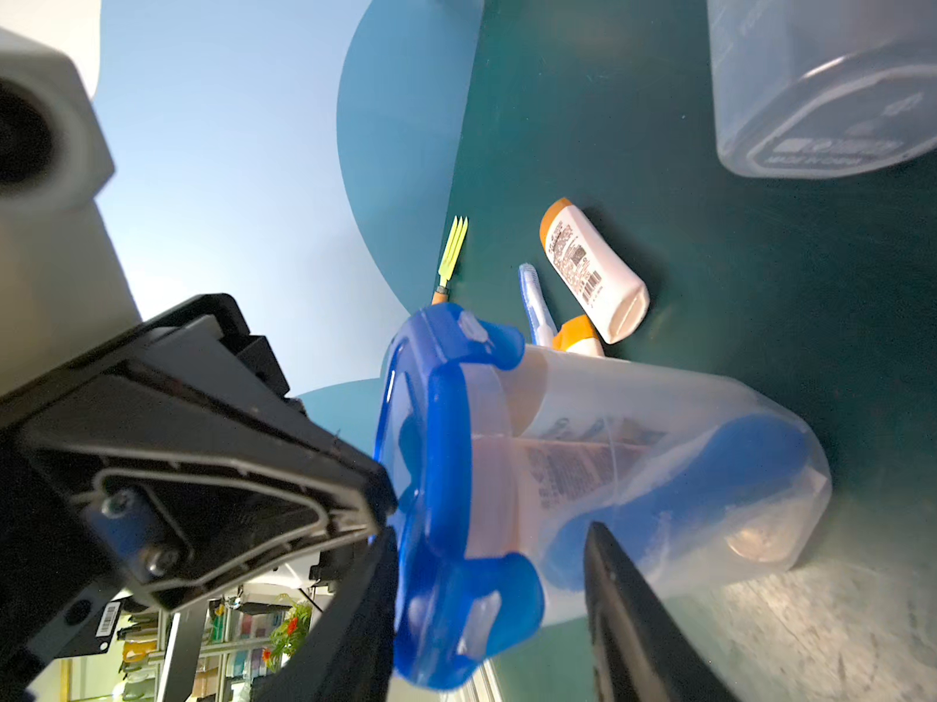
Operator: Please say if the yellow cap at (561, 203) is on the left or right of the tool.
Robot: right
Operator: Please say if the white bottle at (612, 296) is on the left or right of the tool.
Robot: right
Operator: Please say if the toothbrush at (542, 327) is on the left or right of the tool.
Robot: right
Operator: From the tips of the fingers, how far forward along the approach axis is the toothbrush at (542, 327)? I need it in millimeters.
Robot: 215 millimeters
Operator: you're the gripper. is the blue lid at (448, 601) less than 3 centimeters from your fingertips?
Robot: yes
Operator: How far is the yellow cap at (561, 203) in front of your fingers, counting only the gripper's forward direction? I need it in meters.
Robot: 0.242 meters
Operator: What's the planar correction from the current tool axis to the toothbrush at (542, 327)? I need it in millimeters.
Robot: right by 44 millimeters / down by 49 millimeters
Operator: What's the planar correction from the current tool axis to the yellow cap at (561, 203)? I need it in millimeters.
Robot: right by 56 millimeters / up by 34 millimeters
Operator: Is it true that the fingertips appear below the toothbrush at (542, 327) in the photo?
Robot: yes
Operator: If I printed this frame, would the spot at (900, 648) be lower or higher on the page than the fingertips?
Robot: lower
